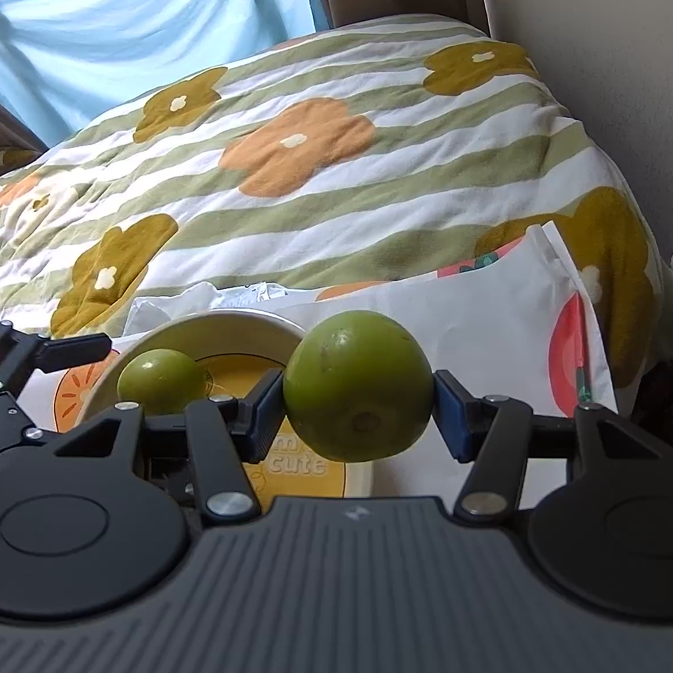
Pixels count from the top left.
The yellowish fruit at pixel <357, 384> has a width of 4.5 centimeters.
The camera sees the bowl at a depth of 27.2 centimeters.
Seen from the camera, of the yellowish fruit at pixel <357, 384> and the cloth at pixel <158, 2> the further one is the cloth.
